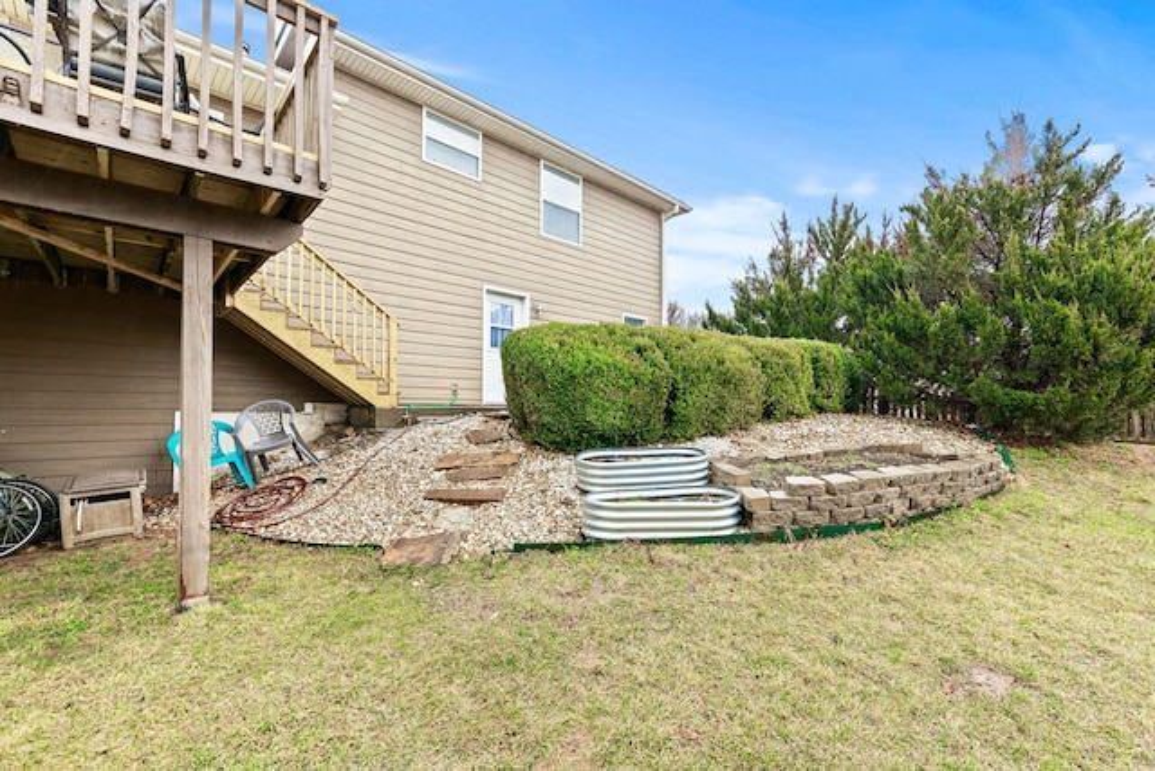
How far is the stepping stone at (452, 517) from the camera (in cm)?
404.1
